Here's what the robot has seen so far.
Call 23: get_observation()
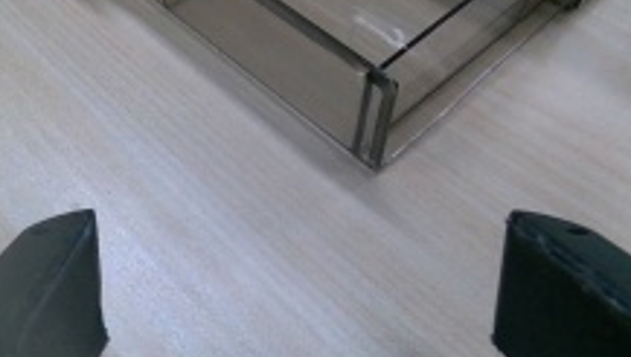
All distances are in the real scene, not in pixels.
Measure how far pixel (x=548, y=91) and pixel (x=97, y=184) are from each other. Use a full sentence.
The distance separating pixel (x=548, y=91) and pixel (x=97, y=184) is roughly 11.4 cm.

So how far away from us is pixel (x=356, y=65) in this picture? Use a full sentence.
Along the camera's viewing axis, pixel (x=356, y=65) is 12.8 cm out.

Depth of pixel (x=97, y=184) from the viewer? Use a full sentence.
Looking through the camera, pixel (x=97, y=184) is about 13.9 cm away.

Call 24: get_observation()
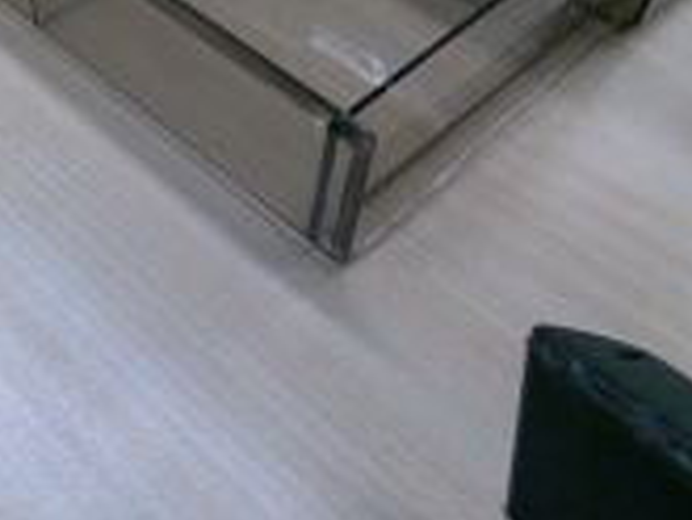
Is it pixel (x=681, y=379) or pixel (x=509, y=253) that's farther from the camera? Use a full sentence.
Of pixel (x=681, y=379) and pixel (x=509, y=253), the one sitting further away is pixel (x=509, y=253).

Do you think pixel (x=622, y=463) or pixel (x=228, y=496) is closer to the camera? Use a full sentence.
Of pixel (x=622, y=463) and pixel (x=228, y=496), the lower depth value goes to pixel (x=622, y=463).

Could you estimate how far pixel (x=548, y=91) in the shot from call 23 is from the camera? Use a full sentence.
From the look of it, pixel (x=548, y=91) in the shot from call 23 is 16.9 cm from the camera.

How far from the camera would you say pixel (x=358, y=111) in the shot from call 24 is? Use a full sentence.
From the lens, pixel (x=358, y=111) in the shot from call 24 is about 12.9 cm away.

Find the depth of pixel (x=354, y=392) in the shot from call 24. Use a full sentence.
Looking through the camera, pixel (x=354, y=392) in the shot from call 24 is about 13.4 cm away.

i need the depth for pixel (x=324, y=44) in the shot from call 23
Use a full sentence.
The depth of pixel (x=324, y=44) in the shot from call 23 is 13.1 cm.

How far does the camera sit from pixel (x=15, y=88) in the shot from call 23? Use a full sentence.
Pixel (x=15, y=88) in the shot from call 23 is at a depth of 15.4 cm.

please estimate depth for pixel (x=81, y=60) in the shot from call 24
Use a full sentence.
The photo places pixel (x=81, y=60) in the shot from call 24 at a depth of 16.6 cm.

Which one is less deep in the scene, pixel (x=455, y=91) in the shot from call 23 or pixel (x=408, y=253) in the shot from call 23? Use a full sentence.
When pixel (x=455, y=91) in the shot from call 23 and pixel (x=408, y=253) in the shot from call 23 are compared by distance to the camera, the closer is pixel (x=408, y=253) in the shot from call 23.

